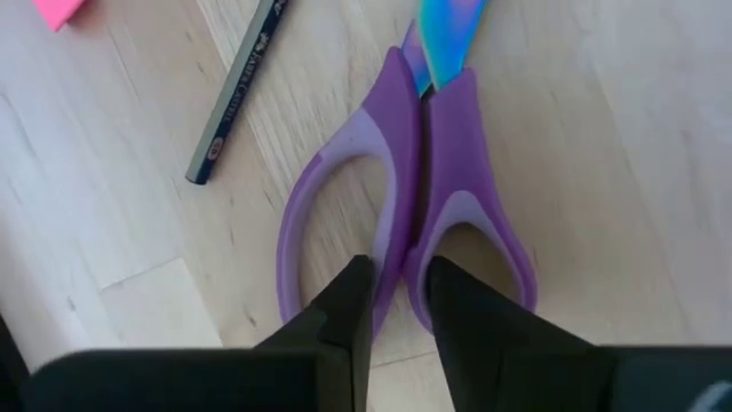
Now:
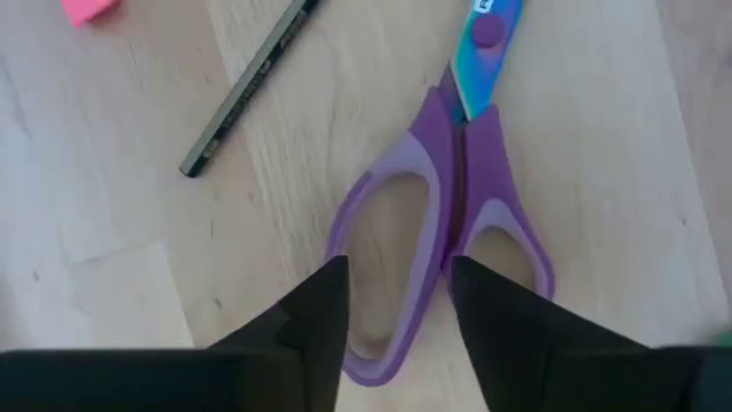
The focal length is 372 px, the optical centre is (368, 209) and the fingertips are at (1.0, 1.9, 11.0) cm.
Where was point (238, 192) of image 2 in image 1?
[253, 194]
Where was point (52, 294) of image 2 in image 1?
[90, 323]
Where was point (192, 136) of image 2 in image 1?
[194, 136]
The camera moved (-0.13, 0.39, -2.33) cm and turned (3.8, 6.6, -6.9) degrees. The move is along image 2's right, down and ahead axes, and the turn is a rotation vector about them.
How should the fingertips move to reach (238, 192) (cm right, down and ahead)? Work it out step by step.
Same point in image 1: (253, 194)
Lens distortion: small
Corrected for the turn = (253, 194) rotated by (-3.8, -6.6, 6.9) degrees = (206, 202)
Disparity in x = 206 - 238 = -32 px
Pixels from centre = 206 - 368 = -162 px
Depth = (focal length * move right - pixels from centre * move ahead) / disparity = (372 * (-0.13) - (-162) * (-2.33)) / (-32) = (-48.36 - 377.46) / (-32) = -425.82 / (-32) = 13.3 cm
Right of the camera = (x - centre x) * depth / focal length = (238 - 368) * 13.3 / 372 = -4.6 cm
Down from the camera = (y - centre y) * depth / focal length = (192 - 209) * 13.3 / 372 = -0.6 cm
From the fingertips = (right, down, depth) - fingertips = (-4.6, -0.6, 13.3) - (1.0, 1.9, 11.0) = (-5.6, -2.5, 2.3) cm
Between the fingers? no
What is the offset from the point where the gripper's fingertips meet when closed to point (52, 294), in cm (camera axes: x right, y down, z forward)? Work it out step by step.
Same point in image 1: (90, 323)
Lens distortion: small
Corrected for the turn = (90, 323) rotated by (-3.8, -6.6, 6.9) degrees = (-6, 322)
Disparity in x = -6 - 52 = -58 px
Pixels from centre = -6 - 368 = -374 px
Depth = (focal length * move right - pixels from centre * move ahead) / disparity = (372 * (-0.13) - (-374) * (-2.33)) / (-58) = (-48.36 - 871.42) / (-58) = -919.78 / (-58) = 15.9 cm
Right of the camera ≈ -13.7 cm
Down from the camera ≈ 3.7 cm
From the fingertips = (right, down, depth) - fingertips = (-13.7, 3.7, 15.9) - (1.0, 1.9, 11.0) = (-14.7, 1.8, 4.9) cm
Between the fingers? no
